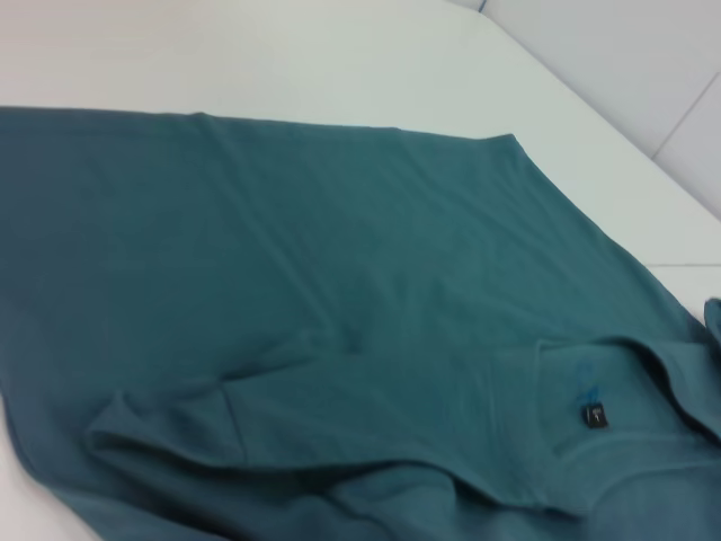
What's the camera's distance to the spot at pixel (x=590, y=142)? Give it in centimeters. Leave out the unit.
84.6

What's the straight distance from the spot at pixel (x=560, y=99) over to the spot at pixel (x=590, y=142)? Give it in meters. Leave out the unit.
0.116

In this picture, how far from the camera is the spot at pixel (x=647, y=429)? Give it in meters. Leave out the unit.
0.427

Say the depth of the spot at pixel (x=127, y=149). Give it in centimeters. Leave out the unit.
42.0

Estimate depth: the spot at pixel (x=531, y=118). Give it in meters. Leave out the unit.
0.816

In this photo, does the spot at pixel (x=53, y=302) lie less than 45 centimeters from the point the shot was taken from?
Yes

